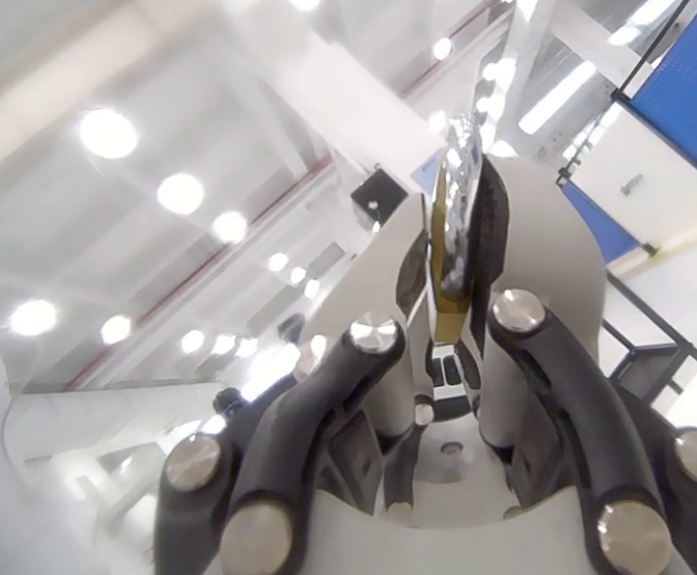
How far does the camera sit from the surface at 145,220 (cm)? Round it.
About 389 centimetres.
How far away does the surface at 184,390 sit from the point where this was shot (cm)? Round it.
The camera is 579 centimetres from the surface at 184,390.
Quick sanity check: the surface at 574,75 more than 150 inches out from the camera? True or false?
True.
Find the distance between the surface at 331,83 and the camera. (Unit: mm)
2895 millimetres from the camera.
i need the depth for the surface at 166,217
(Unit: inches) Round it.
157 inches from the camera.
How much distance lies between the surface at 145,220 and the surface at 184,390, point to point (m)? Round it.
My estimate is 2.44 metres.
